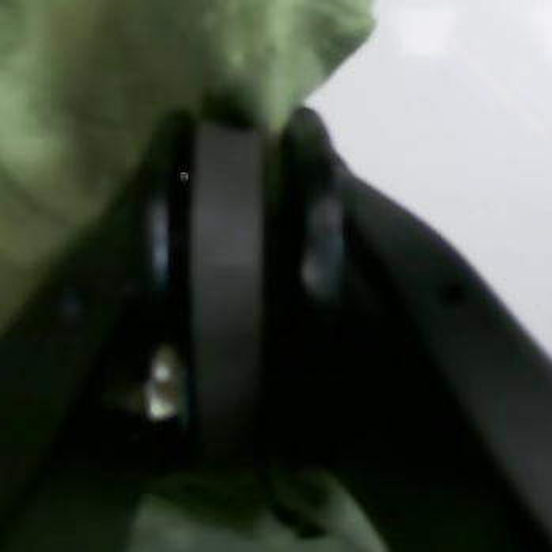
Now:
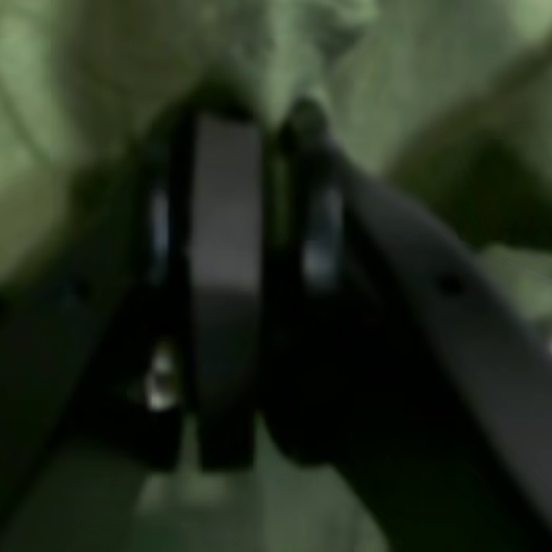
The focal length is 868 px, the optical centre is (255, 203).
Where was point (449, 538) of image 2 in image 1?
on the gripper
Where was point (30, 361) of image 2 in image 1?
on the gripper
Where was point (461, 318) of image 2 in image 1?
on the gripper
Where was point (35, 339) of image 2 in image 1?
on the gripper
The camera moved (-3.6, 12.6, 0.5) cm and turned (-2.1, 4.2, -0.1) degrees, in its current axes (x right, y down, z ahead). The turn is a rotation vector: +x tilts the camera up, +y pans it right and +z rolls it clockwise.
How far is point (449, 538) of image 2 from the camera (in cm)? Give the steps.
In image 1: it moves with the camera, so can't triangulate
Depth: about 7.1 cm
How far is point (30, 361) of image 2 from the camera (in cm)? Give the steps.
In image 1: it moves with the camera, so can't triangulate
Depth: about 7.4 cm
